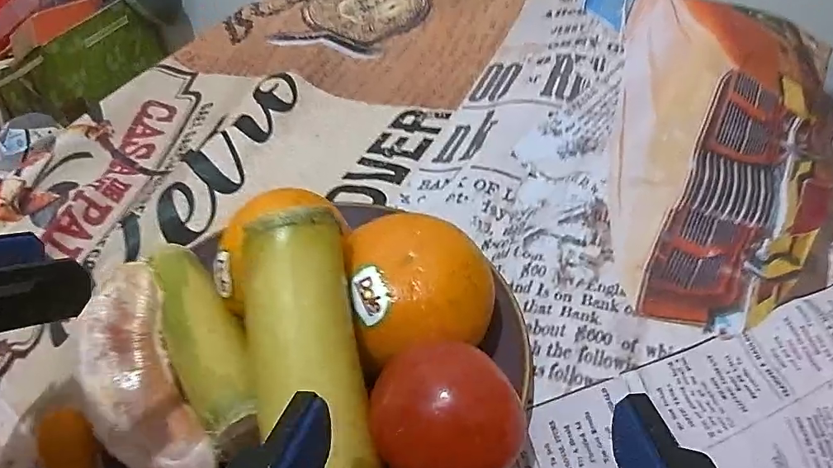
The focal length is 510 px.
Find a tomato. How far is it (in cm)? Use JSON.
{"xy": [447, 417], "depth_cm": 14.3}
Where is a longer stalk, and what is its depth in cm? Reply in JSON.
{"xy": [310, 367], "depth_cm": 14.9}
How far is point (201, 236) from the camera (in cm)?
28.7
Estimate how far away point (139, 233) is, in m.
0.285
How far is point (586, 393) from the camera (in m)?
0.198
